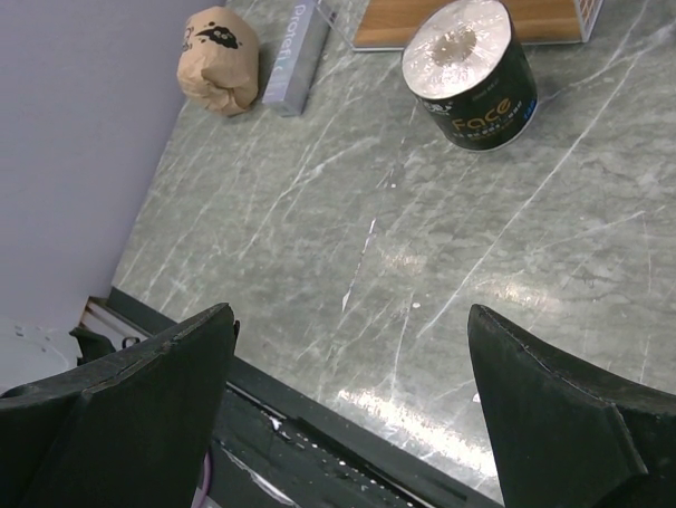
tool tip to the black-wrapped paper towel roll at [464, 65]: 30 cm.
